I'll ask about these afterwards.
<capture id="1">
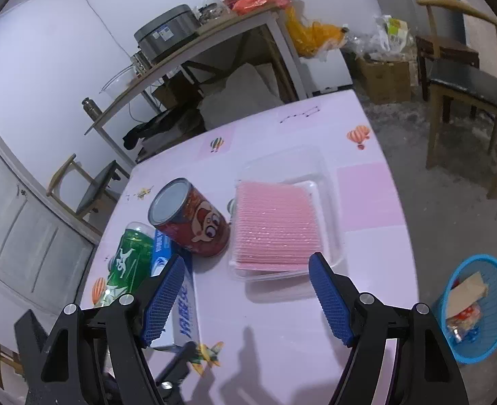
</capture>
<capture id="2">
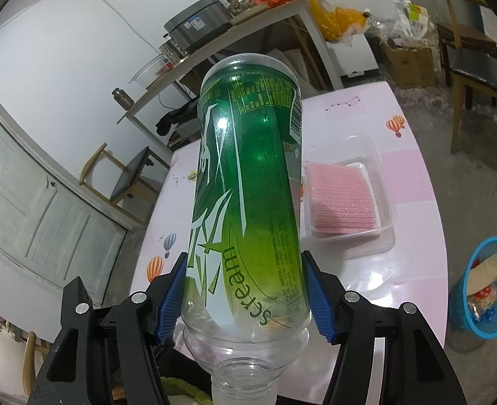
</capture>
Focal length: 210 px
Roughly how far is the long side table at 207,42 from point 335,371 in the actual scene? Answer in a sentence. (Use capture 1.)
The distance is about 33.9 inches.
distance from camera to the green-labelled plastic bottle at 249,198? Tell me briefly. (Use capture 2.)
About 3.8 inches.
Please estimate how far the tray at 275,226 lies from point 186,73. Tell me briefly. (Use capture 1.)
Looks like 80.3 inches.
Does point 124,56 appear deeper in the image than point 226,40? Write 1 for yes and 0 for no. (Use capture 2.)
1
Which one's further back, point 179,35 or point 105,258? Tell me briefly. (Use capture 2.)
Looks like point 105,258.
